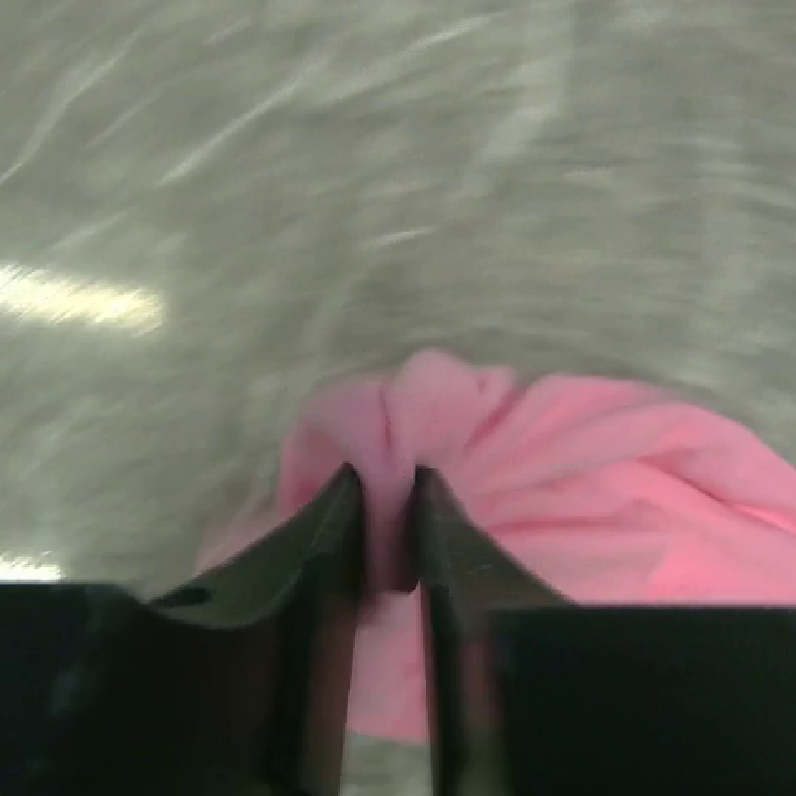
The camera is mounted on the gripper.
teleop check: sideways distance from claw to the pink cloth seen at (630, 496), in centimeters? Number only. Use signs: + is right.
10.2
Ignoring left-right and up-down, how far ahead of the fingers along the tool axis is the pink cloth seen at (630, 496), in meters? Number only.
0.075
